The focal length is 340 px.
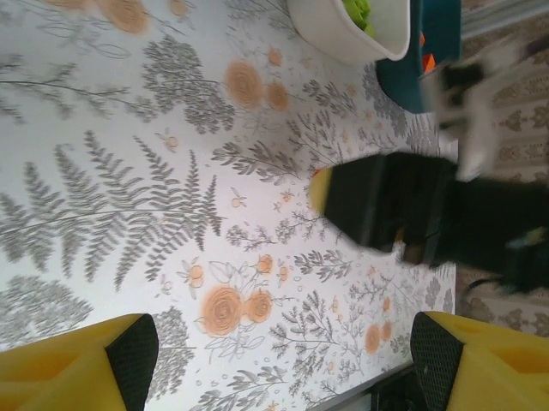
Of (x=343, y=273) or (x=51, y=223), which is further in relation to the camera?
(x=343, y=273)

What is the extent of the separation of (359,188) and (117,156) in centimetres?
15.6

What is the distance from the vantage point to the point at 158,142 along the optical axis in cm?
23.7

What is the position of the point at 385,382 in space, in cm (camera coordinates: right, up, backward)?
(15.0, -24.5, -46.0)

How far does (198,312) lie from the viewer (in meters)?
0.257

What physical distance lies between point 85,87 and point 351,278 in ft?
1.105

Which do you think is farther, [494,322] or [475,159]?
[494,322]

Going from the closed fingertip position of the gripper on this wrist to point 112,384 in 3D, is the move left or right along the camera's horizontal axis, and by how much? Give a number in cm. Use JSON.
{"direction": "left", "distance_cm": 3.8}

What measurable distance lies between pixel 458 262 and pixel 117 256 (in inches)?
8.21

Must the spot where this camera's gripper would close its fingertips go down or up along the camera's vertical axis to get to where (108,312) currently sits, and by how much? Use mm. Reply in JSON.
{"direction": "down", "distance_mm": 34}

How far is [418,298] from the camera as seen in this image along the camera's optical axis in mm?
558

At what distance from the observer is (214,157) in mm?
271

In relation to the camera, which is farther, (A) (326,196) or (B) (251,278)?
(B) (251,278)

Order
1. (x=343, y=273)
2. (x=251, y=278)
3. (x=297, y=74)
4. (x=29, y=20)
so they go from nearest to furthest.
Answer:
(x=29, y=20)
(x=251, y=278)
(x=297, y=74)
(x=343, y=273)

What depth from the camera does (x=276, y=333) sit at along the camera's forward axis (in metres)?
0.318

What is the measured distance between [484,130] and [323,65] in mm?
233

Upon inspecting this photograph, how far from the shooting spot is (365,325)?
43.5cm

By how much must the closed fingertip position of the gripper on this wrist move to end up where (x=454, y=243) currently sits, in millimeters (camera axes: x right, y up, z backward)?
(97, 13, -92)

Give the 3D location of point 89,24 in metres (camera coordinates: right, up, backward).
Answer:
(-0.117, 0.113, -0.206)

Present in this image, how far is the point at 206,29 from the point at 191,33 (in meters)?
0.016

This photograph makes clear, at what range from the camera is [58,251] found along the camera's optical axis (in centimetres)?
19.2

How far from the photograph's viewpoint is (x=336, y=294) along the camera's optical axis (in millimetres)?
390

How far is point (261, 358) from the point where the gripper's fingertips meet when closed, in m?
0.234

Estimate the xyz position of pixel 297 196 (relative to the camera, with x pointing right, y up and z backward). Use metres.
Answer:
(0.020, 0.010, -0.342)

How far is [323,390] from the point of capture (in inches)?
14.51

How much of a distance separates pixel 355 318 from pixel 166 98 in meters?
0.333

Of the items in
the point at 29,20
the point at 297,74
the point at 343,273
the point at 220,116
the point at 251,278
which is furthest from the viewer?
the point at 343,273
